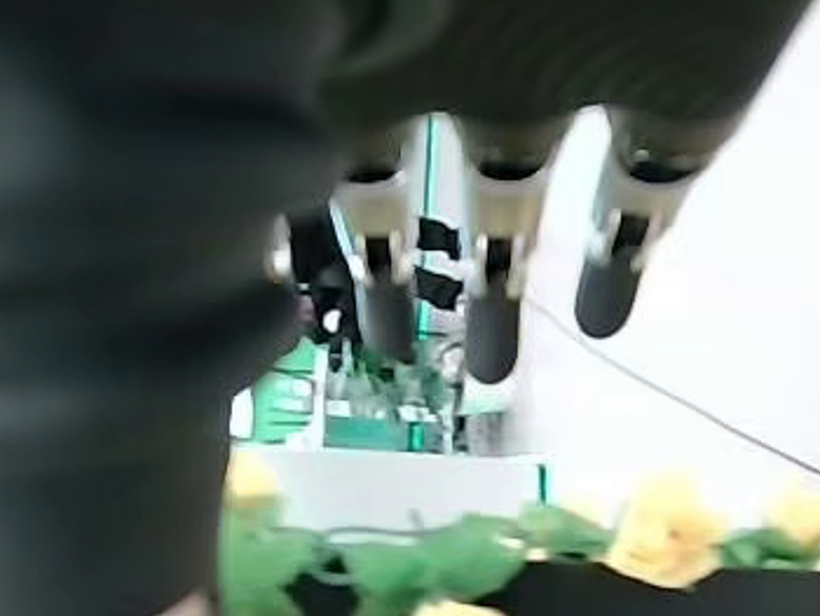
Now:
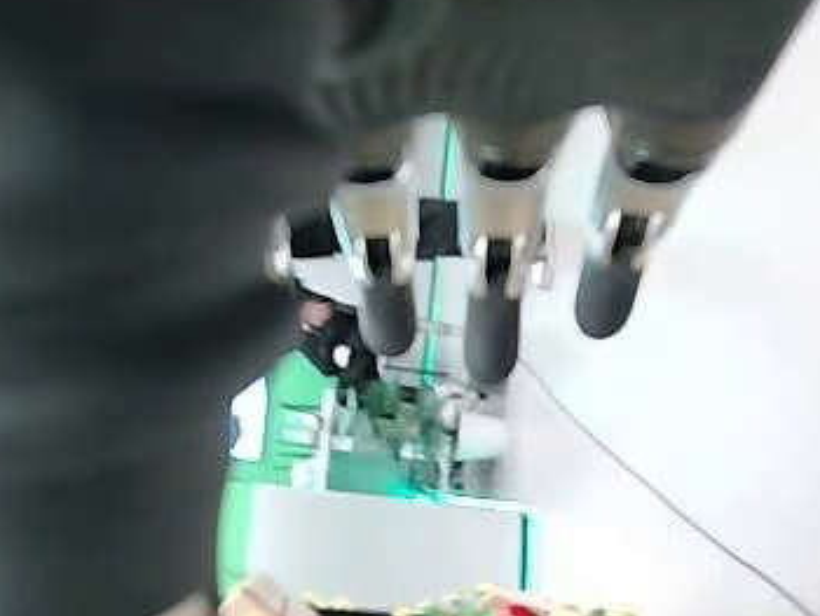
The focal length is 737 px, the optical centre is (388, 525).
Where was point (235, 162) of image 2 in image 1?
on the gripper
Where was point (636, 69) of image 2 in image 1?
on the gripper
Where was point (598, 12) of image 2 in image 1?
on the gripper
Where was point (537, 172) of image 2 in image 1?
on the gripper
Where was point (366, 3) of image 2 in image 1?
on the gripper
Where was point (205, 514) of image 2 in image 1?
on the gripper
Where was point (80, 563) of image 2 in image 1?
on the gripper
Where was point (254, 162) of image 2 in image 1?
on the gripper
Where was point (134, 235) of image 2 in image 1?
on the gripper
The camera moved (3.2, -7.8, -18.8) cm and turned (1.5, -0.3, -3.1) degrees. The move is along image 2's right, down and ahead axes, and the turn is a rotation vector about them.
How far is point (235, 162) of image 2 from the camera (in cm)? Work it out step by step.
In image 1: it moves with the camera, so can't triangulate
Depth ≈ 5.1 cm
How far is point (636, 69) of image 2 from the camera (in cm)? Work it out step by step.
In image 1: it moves with the camera, so can't triangulate
Depth ≈ 7.5 cm
